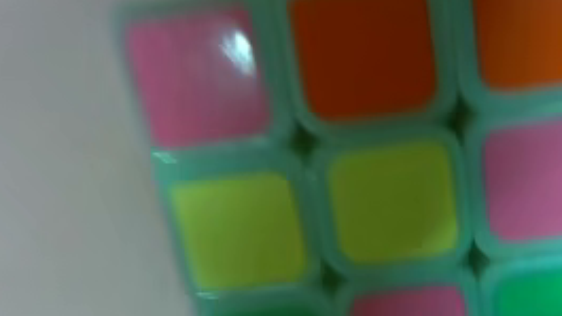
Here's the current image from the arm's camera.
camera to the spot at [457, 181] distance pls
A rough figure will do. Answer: Its depth is about 8 cm.
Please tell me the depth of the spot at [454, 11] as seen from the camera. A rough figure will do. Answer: The depth is 8 cm.
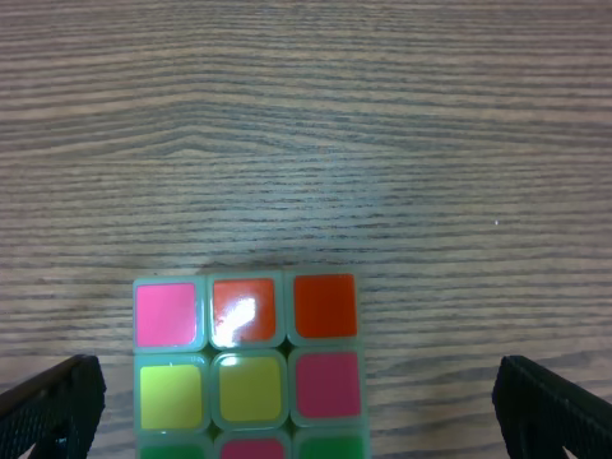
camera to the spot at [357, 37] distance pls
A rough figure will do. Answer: Its depth is about 17 cm.
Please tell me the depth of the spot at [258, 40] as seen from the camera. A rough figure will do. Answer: The depth is 17 cm.
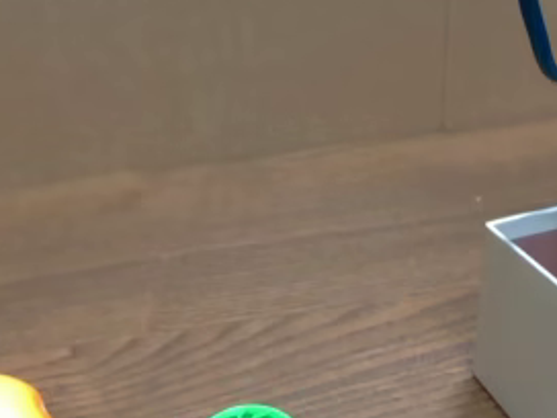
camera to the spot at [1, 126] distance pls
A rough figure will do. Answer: Its depth is about 56 cm.
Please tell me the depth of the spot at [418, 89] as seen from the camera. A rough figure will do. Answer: The depth is 61 cm.
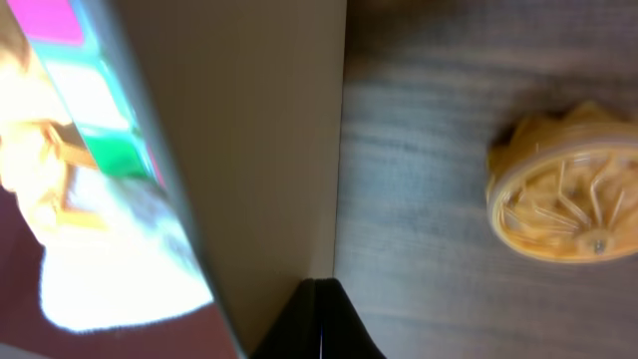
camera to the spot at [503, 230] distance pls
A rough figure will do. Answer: Its depth is about 11 cm.
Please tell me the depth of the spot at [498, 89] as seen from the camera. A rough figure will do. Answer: The depth is 11 cm.
